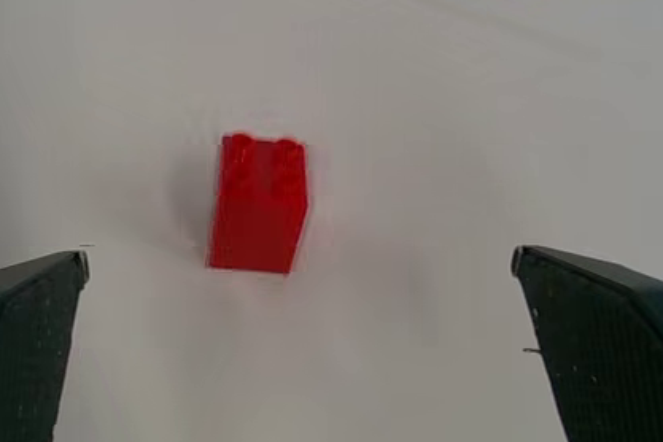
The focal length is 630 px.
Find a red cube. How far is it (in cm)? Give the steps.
Pixel: (261, 204)
Edges: (253, 271), (268, 138)
Apparent size = sqrt((268 - 253)^2 + (271 - 138)^2) = 134 px
True size ≈ 4.6 cm
Distance from the camera = focal length * true size / apparent size = 630 * 4.6 / 134 = 21.6 cm
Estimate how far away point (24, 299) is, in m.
0.078
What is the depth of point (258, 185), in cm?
20.4
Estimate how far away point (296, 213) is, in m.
0.201
